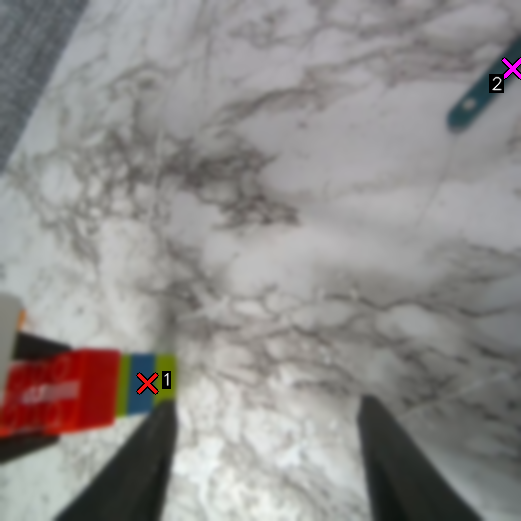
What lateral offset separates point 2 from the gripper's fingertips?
12.7 cm right.
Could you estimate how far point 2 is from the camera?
15.1 cm.
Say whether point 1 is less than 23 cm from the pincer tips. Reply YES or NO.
YES.
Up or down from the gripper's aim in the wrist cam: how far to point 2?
10.0 cm up.
